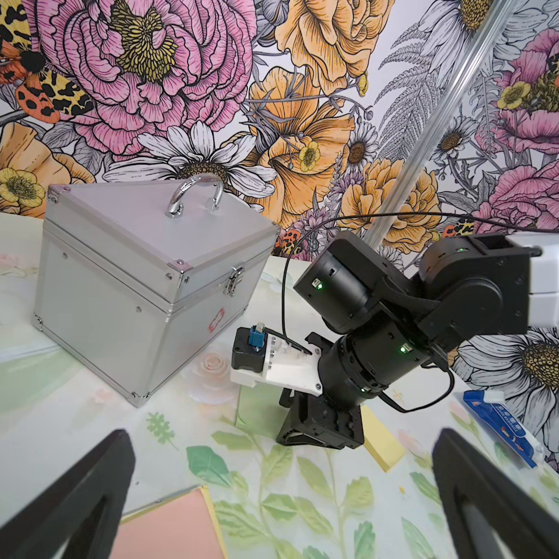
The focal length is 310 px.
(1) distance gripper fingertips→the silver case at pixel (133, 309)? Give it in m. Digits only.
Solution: 0.242
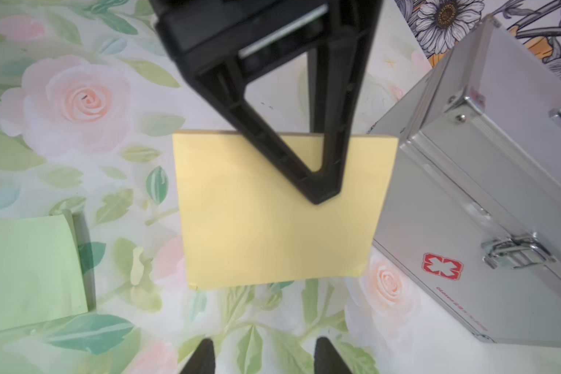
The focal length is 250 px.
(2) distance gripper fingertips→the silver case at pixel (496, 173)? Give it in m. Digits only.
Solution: 0.196
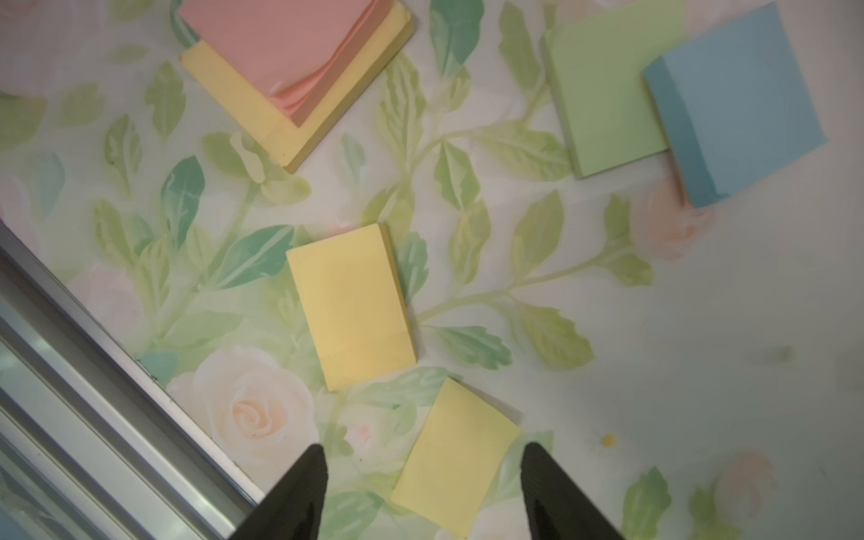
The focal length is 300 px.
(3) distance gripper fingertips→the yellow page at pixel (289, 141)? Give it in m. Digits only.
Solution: 0.162
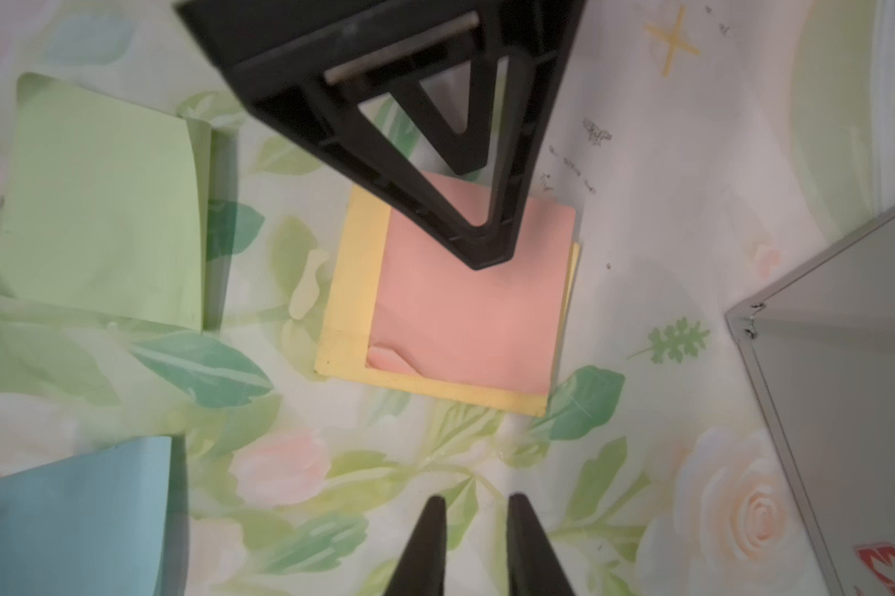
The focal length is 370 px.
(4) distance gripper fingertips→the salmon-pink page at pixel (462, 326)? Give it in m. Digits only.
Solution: 0.071
